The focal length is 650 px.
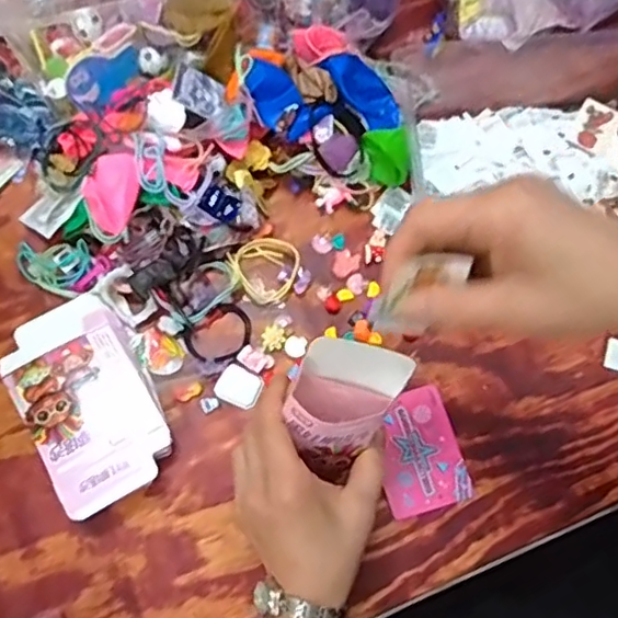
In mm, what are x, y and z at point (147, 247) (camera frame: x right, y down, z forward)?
(-121, -45, 485)

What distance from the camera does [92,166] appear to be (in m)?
0.477

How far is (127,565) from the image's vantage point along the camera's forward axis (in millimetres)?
434

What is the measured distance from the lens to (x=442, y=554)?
1.462ft

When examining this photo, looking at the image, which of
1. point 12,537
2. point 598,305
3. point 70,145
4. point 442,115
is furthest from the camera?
point 442,115

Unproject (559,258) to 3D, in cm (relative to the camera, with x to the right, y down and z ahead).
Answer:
(10.8, -2.1, 29.2)

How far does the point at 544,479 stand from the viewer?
18.35 inches

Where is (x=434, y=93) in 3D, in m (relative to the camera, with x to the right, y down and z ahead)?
(0.100, -0.172, 0.556)

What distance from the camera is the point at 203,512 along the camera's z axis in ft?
1.474

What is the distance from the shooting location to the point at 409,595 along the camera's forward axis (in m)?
0.437

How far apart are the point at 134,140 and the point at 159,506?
0.267 m

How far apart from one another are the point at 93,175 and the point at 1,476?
22.7 centimetres

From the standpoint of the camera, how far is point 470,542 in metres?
0.450

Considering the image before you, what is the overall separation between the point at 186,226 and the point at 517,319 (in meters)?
0.273

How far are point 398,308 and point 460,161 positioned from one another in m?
0.251

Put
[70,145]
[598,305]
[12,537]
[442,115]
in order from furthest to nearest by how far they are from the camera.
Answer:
1. [442,115]
2. [70,145]
3. [12,537]
4. [598,305]

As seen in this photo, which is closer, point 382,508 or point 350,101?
point 382,508

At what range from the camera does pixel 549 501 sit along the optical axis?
46.1 cm

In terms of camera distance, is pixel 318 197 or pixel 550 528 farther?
pixel 318 197

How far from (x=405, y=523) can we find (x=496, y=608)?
0.107 metres

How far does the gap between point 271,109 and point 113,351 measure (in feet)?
0.710

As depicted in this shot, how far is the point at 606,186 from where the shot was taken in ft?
1.757
